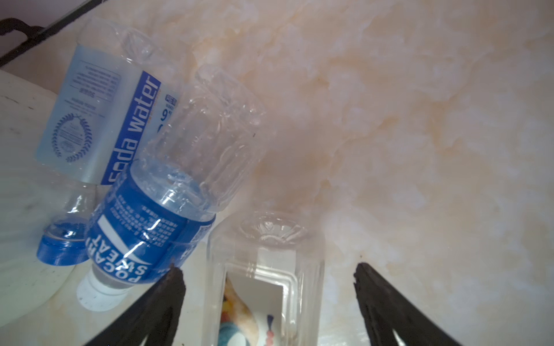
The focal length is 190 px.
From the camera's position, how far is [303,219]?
146 mm

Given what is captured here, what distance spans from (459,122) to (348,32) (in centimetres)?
9.9

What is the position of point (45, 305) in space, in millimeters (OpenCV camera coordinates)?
(-211, 125, 183)

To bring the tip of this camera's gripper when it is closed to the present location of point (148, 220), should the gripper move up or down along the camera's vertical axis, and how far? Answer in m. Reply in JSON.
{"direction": "up", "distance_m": 0.023}

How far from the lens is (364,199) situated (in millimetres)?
139

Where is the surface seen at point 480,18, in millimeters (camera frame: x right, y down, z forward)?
(148, -95, 136)

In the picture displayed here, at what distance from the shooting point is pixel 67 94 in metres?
0.125

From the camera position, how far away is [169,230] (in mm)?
105

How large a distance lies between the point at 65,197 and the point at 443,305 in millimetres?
251

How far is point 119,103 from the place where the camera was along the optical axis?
12.3 centimetres

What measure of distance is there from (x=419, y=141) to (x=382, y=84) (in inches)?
1.83

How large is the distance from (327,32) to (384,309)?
17.1 cm

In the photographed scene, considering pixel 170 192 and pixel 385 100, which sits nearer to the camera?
pixel 170 192

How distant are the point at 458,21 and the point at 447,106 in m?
0.059

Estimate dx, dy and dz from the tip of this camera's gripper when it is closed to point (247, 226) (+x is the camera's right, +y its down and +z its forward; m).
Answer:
(-0.016, -0.005, 0.058)

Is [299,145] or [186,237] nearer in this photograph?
[186,237]

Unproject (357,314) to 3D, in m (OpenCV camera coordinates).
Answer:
(0.061, 0.097, 0.133)

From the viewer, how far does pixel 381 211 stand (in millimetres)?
136

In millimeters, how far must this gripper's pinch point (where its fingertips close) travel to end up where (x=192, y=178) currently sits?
61

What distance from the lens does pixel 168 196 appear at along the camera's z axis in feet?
0.342

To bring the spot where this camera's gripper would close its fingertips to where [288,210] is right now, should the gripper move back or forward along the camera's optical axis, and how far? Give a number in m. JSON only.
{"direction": "forward", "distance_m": 0.054}

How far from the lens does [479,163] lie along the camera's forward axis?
0.420 feet

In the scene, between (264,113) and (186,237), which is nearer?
(186,237)

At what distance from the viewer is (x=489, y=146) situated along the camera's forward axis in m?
0.128

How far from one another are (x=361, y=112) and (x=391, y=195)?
0.060 meters
